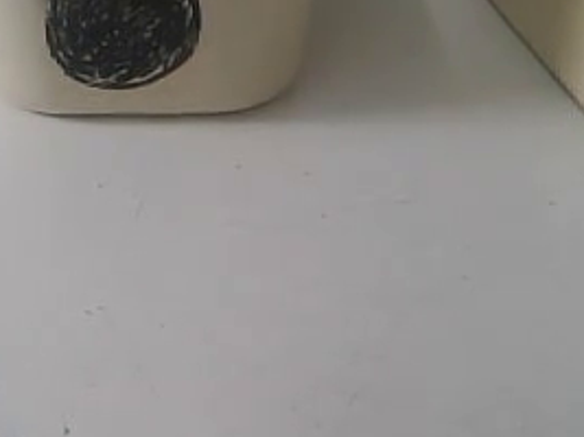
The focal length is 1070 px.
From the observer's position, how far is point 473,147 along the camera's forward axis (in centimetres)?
49.2

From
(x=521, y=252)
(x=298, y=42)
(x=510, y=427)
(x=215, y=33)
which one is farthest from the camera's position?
(x=298, y=42)

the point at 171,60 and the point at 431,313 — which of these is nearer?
the point at 431,313

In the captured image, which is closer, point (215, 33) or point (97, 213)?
point (97, 213)

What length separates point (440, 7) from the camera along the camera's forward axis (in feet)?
2.023

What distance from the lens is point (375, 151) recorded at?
48.6cm

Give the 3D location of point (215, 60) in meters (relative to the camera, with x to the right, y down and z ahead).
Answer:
(-0.034, -0.070, 0.478)

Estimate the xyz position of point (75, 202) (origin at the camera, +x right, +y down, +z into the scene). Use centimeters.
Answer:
(-9.0, -0.7, 44.1)

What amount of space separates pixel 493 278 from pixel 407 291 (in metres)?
0.034

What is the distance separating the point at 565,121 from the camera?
0.515 metres

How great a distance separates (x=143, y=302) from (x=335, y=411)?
84 mm

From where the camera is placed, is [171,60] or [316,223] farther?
[171,60]

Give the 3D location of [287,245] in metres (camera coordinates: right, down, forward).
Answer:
(-0.002, 0.011, 0.423)

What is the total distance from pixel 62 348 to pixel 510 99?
26.6cm

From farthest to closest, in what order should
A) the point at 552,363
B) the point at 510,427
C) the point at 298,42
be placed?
1. the point at 298,42
2. the point at 552,363
3. the point at 510,427

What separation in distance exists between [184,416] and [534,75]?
29.0 cm

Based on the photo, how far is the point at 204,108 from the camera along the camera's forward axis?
0.493 metres

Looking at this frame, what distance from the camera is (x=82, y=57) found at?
1.533ft

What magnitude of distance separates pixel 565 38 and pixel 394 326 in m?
0.202

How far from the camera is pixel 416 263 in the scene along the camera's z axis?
1.374 ft

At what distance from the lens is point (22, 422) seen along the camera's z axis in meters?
0.333

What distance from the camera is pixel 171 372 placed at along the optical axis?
1.174 feet

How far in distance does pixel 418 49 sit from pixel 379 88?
5.0cm
